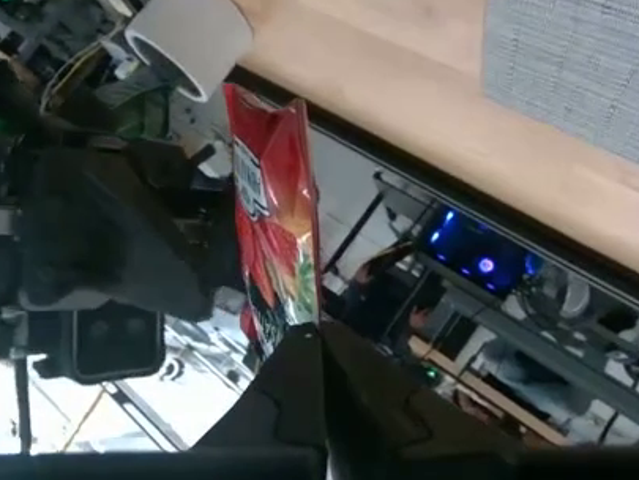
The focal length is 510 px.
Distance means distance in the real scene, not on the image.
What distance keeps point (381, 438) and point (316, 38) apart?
0.386 m

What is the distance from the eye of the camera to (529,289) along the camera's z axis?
204.1 cm

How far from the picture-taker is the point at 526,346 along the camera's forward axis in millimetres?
2437

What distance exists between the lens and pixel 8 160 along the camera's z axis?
6.91 inches

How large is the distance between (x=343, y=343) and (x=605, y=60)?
225mm

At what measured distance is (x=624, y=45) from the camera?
235 millimetres

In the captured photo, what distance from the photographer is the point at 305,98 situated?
1.744ft

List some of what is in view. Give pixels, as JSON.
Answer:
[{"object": "red tea sachet", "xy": [276, 209]}]

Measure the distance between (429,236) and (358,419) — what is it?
243.8 cm

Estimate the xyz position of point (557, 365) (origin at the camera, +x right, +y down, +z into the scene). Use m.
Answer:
(1.068, 0.569, 2.421)

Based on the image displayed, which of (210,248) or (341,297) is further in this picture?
(341,297)

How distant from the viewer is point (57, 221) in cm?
16.6

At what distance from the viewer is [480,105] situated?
347mm

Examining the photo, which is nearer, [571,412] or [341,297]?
[571,412]

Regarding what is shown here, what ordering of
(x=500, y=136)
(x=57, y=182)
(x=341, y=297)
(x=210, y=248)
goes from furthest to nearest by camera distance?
(x=341, y=297) → (x=500, y=136) → (x=210, y=248) → (x=57, y=182)

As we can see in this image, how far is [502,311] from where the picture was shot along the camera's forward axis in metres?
2.445

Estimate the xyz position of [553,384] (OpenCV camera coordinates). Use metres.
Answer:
(1.106, 0.692, 2.554)

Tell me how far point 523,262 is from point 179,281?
2323 mm
